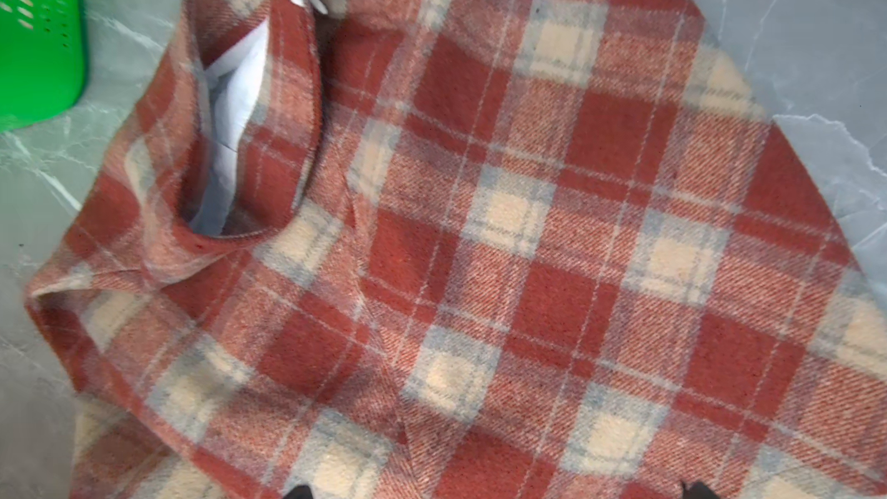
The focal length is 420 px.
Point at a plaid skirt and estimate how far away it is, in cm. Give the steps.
Location: (498, 261)
Edge pixels: (67, 372), (784, 136)
Span in the image = √((784 − 67)² + (372 − 136)²) = 755 px
True span ≈ 45.1 cm
Distance from the camera = focal length × true span / span in the image = 420 × 45.1 / 755 = 25.1 cm
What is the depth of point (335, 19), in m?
0.263
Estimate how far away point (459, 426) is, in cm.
23.5
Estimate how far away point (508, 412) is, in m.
0.239
